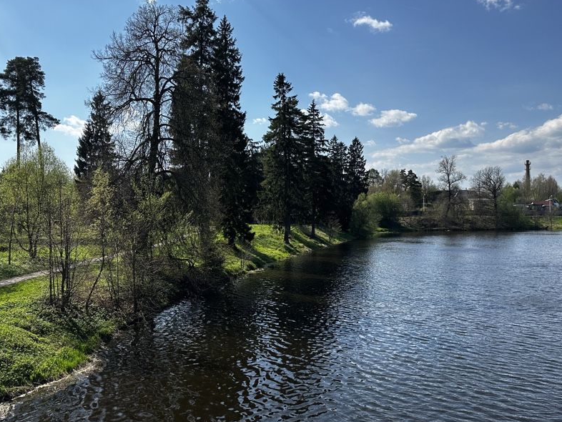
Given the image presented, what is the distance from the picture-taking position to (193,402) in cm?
1021

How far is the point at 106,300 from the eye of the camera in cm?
1683

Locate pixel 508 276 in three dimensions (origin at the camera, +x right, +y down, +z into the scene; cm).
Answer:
(1636, 472, 2963)

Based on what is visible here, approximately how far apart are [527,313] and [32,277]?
2423cm

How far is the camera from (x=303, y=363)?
13205mm

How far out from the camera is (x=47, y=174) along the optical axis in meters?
24.7

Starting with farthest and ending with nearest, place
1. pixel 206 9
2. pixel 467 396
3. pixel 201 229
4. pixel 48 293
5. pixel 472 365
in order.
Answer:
pixel 206 9 > pixel 201 229 > pixel 48 293 > pixel 472 365 > pixel 467 396

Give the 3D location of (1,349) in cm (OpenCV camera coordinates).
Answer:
(-786, 389, 1107)

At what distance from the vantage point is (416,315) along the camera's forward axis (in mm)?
19027

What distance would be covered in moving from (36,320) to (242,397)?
315 inches

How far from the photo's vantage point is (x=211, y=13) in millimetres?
29775

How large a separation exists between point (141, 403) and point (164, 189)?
1422cm

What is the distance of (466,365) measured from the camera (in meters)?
13.0

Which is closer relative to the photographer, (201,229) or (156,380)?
(156,380)

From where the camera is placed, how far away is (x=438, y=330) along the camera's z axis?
16718 millimetres

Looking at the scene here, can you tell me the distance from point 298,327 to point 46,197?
15.5 meters

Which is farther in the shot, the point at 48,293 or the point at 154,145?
the point at 154,145

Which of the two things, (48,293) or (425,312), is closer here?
(48,293)

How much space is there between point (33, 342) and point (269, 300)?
12001mm

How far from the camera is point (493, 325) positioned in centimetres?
1735

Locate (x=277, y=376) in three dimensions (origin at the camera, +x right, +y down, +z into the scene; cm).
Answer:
(-10, 499, 1212)

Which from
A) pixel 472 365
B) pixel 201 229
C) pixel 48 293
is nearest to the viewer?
pixel 472 365

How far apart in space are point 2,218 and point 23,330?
15.5m
